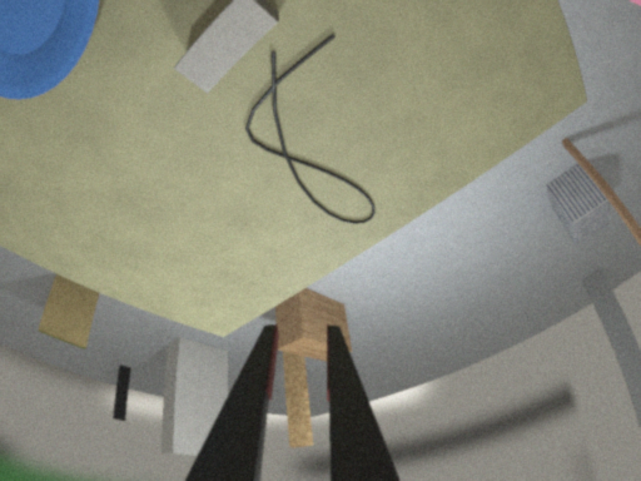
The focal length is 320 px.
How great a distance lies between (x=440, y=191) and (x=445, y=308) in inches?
88.36

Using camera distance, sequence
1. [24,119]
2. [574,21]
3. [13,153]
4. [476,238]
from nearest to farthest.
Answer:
[24,119]
[13,153]
[574,21]
[476,238]

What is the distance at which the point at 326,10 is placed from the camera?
197 mm

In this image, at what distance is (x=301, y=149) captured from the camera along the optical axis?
29.5 cm

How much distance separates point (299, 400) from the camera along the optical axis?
6.222 feet

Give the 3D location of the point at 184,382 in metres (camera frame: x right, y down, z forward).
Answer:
(-0.997, 1.043, 2.079)

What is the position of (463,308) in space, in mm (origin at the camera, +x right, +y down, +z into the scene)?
(1163, 554, 2415)

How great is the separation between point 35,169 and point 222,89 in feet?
0.78

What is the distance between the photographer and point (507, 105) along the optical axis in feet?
0.88

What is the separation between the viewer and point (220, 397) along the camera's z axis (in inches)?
87.82

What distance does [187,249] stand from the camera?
386mm

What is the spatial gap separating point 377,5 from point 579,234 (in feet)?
5.64

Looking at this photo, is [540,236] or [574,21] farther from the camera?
[540,236]

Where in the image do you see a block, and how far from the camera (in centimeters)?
[227,41], 17.6 centimeters

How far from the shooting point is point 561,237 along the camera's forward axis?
1807 mm

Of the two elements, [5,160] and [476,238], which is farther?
[476,238]

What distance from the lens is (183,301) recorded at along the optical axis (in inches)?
18.89

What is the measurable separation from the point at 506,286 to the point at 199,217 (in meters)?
2.49
